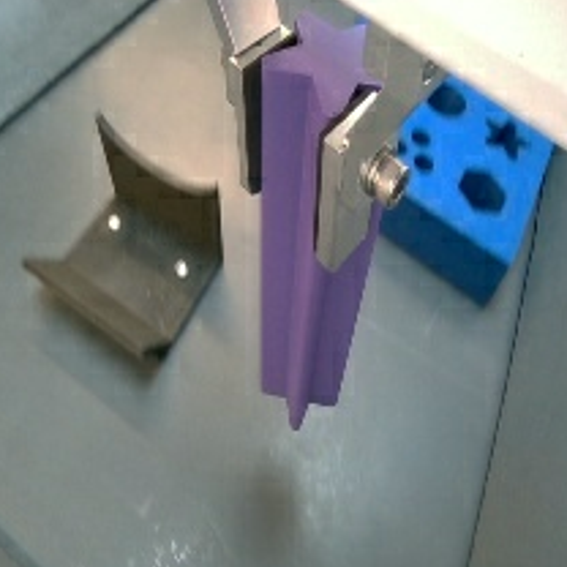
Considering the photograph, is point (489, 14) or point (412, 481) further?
point (412, 481)

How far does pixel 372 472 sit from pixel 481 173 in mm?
230

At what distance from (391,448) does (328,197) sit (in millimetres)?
242

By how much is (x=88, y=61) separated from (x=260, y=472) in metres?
0.419

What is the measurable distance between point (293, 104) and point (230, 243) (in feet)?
0.892

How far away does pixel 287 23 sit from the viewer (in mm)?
562

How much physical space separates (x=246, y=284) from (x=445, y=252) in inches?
7.02

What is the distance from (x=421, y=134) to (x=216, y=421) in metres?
0.276

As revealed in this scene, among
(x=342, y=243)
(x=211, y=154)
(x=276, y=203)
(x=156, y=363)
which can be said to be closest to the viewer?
(x=342, y=243)

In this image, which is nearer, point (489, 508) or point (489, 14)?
point (489, 14)

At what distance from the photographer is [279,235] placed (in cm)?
16.3

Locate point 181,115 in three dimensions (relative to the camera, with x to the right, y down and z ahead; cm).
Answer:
(-11.3, -13.9, 47.0)

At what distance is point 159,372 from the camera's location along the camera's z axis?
33.7 centimetres

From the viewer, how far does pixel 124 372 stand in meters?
0.335

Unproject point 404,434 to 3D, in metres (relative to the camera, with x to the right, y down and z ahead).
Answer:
(0.094, 0.088, 0.327)

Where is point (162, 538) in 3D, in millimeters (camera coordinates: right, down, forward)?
(-82, 129, 285)

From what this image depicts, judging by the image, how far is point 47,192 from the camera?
41.1 centimetres

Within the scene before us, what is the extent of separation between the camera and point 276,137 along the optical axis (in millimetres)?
138

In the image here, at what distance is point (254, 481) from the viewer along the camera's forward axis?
0.305 meters

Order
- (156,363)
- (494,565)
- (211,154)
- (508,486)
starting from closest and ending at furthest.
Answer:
(494,565) < (508,486) < (156,363) < (211,154)

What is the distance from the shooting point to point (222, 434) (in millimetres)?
318

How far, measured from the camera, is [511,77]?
67 mm
